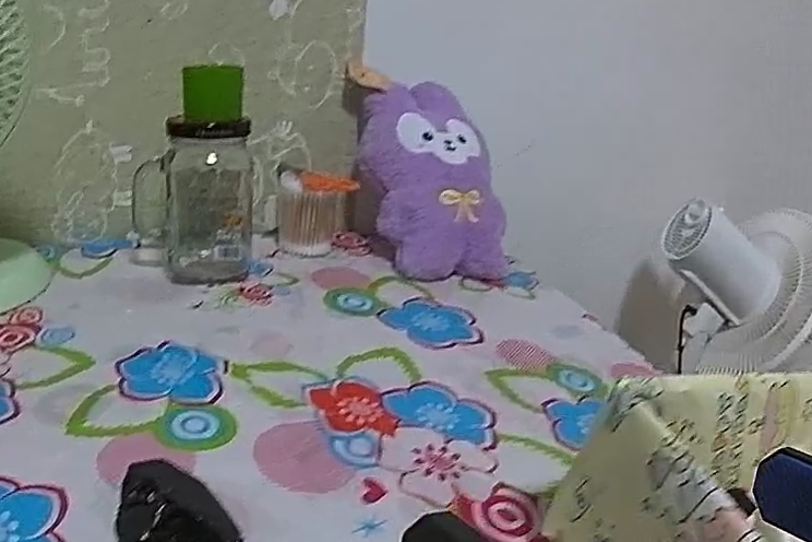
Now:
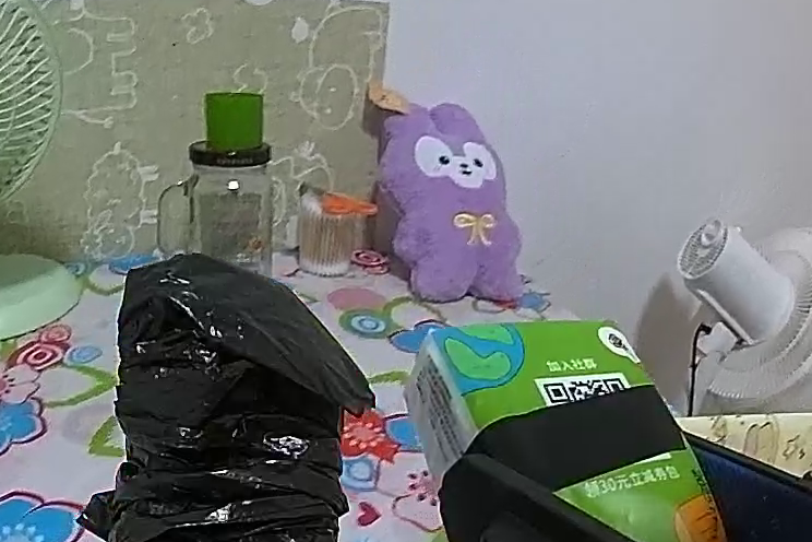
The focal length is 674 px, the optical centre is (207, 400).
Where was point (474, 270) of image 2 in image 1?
[460, 248]
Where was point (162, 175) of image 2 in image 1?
[135, 154]
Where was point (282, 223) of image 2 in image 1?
[260, 204]
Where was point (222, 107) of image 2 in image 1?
[200, 80]
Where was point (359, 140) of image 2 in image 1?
[338, 119]
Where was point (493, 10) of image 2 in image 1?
out of view
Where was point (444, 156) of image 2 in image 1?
[427, 133]
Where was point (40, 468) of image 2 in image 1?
[14, 451]
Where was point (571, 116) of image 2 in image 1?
[552, 96]
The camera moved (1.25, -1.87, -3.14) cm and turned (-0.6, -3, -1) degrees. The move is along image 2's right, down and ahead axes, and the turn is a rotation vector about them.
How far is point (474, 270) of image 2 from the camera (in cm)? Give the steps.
Same point in image 1: (460, 248)
Lens distortion: too large to triangulate
Estimated depth ≈ 59.9 cm
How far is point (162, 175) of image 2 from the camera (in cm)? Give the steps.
Same point in image 1: (135, 154)
Lens distortion: too large to triangulate
Estimated depth ≈ 67.9 cm
